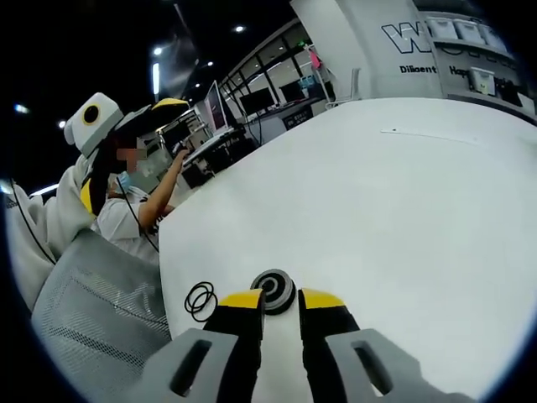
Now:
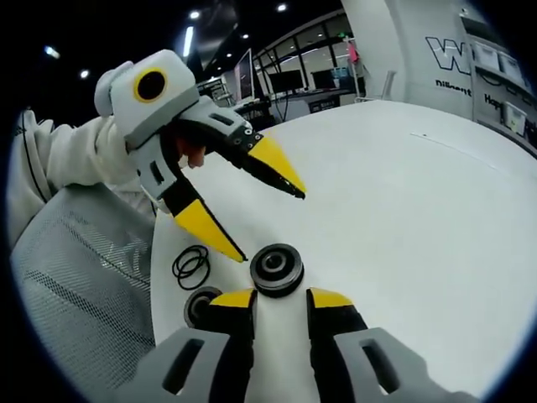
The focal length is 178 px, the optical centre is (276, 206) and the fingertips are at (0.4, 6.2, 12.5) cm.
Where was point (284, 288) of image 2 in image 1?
[278, 307]
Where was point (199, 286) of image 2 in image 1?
[210, 317]
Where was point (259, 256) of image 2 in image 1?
[256, 283]
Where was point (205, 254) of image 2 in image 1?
[211, 289]
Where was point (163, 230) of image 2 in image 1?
[168, 269]
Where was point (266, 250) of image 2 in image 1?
[261, 277]
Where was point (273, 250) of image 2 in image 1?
[267, 276]
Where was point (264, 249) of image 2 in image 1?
[259, 276]
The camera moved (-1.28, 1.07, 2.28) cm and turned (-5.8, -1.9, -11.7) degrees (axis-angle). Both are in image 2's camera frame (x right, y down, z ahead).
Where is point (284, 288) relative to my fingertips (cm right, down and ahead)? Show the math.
Match in image 1: (278, 307)
Lens distortion: too large to triangulate
Depth by eye ≈ 11.8 cm
Right of the camera ≈ 0.6 cm
Down from the camera ≈ 5.9 cm
Offset = (right, down, depth) - fingertips = (0.6, 5.9, 11.8) - (0.4, 6.2, 12.5) = (0.2, -0.3, -0.7) cm
If I closed now, would that point be between the fingertips? yes
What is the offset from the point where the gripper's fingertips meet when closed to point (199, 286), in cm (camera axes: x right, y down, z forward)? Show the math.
Match in image 1: (210, 317)
Lens distortion: too large to triangulate
Depth by eye ≈ 14.9 cm
Right of the camera ≈ -7.5 cm
Down from the camera ≈ 7.8 cm
Offset = (right, down, depth) - fingertips = (-7.5, 7.8, 14.9) - (0.4, 6.2, 12.5) = (-7.9, 1.6, 2.4) cm
If I closed now, would that point be between the fingertips? no
